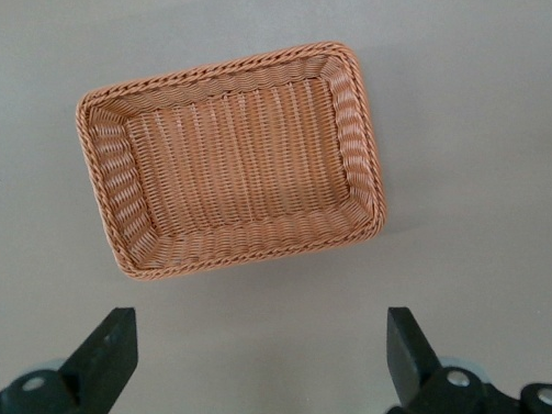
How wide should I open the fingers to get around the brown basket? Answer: 9.4 inches
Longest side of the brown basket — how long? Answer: 13.3 inches
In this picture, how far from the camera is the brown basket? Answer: 22.1 inches
